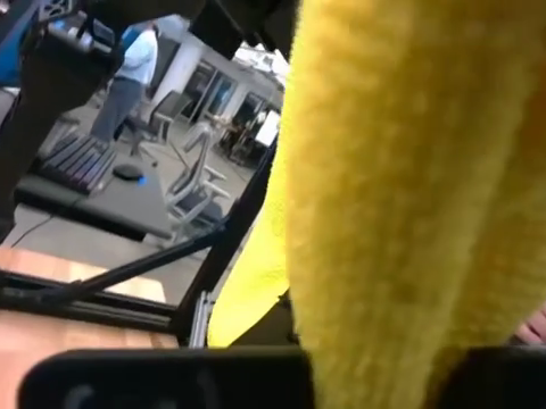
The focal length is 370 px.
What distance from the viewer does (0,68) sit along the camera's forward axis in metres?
0.73

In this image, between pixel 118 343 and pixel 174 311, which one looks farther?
pixel 174 311

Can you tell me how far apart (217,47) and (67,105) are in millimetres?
286

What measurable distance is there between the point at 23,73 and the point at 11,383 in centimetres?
37.1

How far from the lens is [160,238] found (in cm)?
97.5

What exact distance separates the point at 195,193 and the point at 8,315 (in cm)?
233.4

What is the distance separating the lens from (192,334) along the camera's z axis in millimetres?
680

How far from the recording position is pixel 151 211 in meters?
1.05

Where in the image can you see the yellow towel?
[418,170]

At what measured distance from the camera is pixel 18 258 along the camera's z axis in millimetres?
690

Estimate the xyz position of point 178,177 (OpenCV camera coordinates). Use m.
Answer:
(-0.742, -0.212, 2.993)

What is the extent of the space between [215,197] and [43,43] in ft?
8.55

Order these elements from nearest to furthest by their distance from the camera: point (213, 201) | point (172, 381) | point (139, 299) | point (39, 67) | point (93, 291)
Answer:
point (172, 381) < point (39, 67) < point (93, 291) < point (139, 299) < point (213, 201)

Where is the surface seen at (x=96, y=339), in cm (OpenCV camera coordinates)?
(-28.2, 21.6, 61.3)

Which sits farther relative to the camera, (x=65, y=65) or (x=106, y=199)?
(x=106, y=199)

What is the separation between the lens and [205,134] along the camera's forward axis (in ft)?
9.77

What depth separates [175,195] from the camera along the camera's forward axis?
9.119 ft

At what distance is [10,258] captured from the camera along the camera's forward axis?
0.68m
